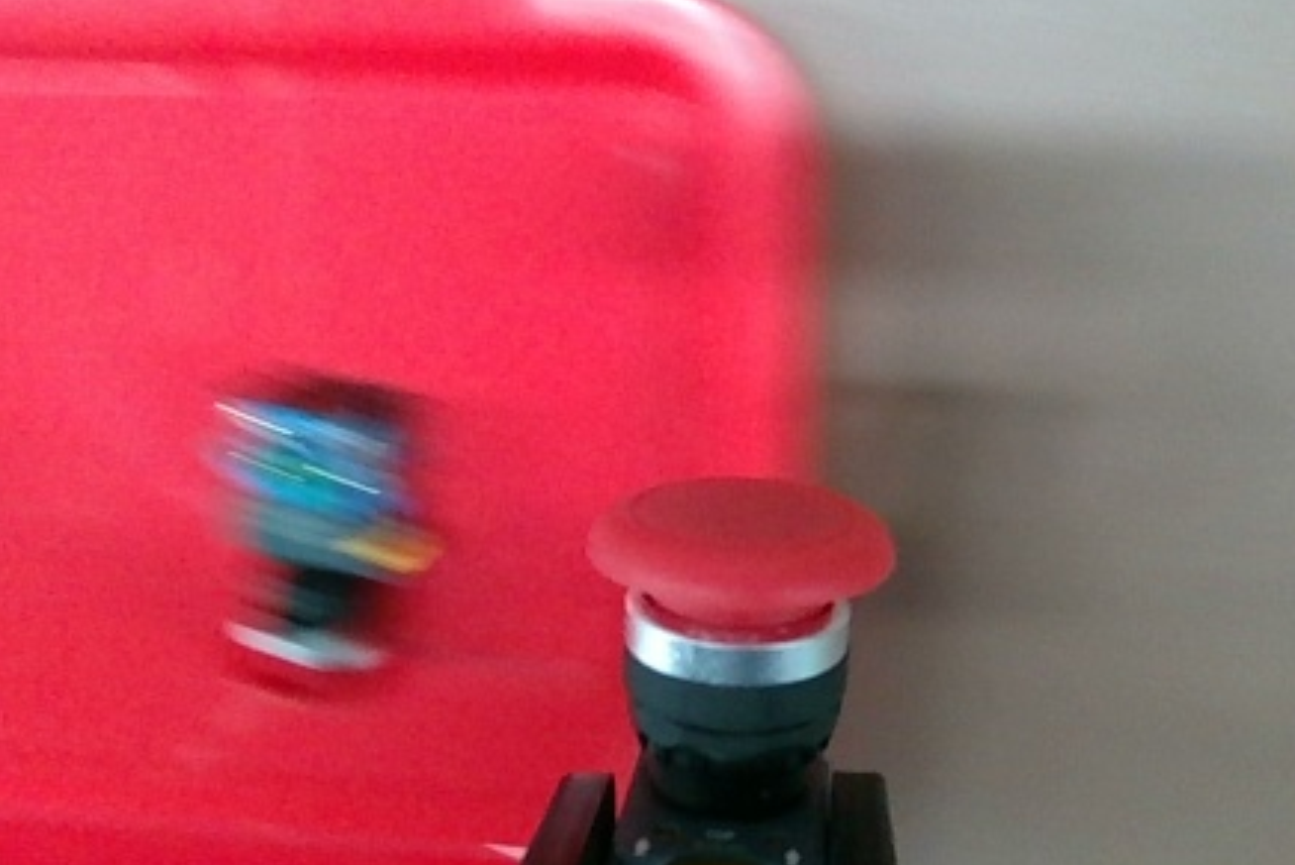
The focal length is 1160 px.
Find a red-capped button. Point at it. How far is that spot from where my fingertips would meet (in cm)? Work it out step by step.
Where the fingertips would meet: pixel (718, 840), depth ≈ 16.4 cm
Red-capped button: pixel (738, 554), depth ≈ 13.7 cm
Forward = object depth − fingertip depth = 13.7 − 16.4 = -2.7 cm
Right of the fingertips ≈ 0.4 cm
Down from the fingertips ≈ -4.5 cm
Straight-line distance = √(forward² + right² + down²) = √((-2.7)² + 0.4² + (-4.5)²) = 5.3 cm
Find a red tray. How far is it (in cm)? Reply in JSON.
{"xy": [515, 197], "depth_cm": 27.3}
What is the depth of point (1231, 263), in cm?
26.1
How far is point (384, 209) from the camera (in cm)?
27.8
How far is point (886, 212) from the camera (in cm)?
26.5
